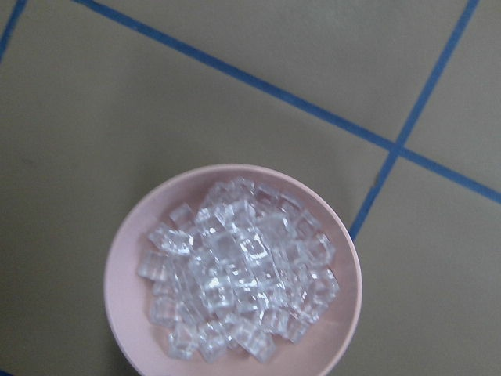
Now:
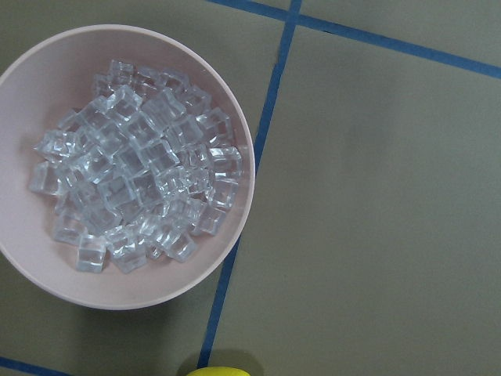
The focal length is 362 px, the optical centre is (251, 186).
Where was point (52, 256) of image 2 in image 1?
[151, 341]
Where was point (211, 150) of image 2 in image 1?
[311, 272]
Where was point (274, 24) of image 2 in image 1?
[379, 151]
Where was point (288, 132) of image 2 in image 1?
[370, 250]
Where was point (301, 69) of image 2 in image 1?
[395, 196]
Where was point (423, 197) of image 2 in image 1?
[477, 329]
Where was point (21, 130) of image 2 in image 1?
[145, 225]
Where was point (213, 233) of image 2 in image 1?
[295, 341]
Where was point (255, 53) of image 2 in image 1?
[356, 174]
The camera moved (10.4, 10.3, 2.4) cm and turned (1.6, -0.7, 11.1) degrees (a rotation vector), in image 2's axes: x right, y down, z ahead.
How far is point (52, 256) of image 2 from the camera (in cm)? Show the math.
Same point in image 1: (151, 341)
Lens distortion: small
With the camera's turn undone = (151, 341) rotated by (-1.6, 0.7, -11.1) degrees = (187, 369)
Disparity in x = 187 − 52 = 135 px
Pixels from centre = 187 − 251 = -64 px
Depth = (focal length × move right − pixels from centre × move ahead) ÷ disparity = (362 × 10.4 − (-64) × 2.4) ÷ 135 = (3764.8 − (-153.6)) ÷ 135 = 3918.4 ÷ 135 = 29.0 cm
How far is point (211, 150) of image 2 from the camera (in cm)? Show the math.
Same point in image 1: (311, 272)
Lens distortion: small
With the camera's turn undone = (311, 272) rotated by (-1.6, 0.7, -11.1) degrees = (333, 269)
Disparity in x = 333 − 211 = 122 px
Pixels from centre = 333 − 251 = 82 px
Depth = (focal length × move right − pixels from centre × move ahead) ÷ disparity = (362 × 10.4 − 82 × 2.4) ÷ 122 = (3764.8 − 196.8) ÷ 122 = 3568 ÷ 122 = 29.2 cm
